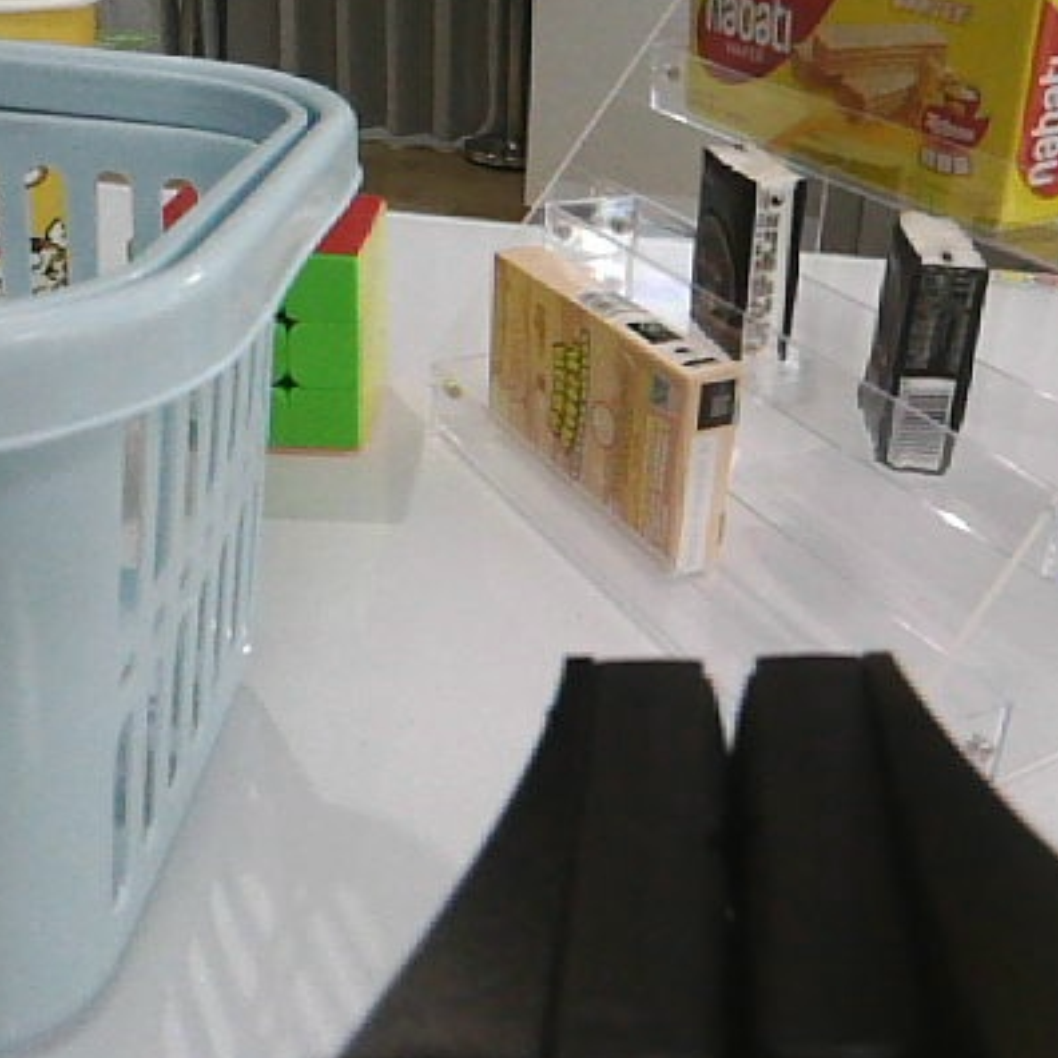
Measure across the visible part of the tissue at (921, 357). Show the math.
True size ~ 8.4 cm
Opposite edges: (900, 468), (948, 222)
Size in the image = sqrt((948 - 900)**2 + (468 - 222)**2) = 251 px
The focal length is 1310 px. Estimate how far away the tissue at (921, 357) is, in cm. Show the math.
Distance = focal length * true size / size in the image = 1310 * 8.4 / 251 = 43.8 cm
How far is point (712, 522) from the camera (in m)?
0.502
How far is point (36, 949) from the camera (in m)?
0.279
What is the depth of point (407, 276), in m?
0.794
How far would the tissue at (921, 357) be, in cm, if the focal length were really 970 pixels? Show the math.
Distance = focal length * true size / size in the image = 970 * 8.4 / 251 = 32.5 cm
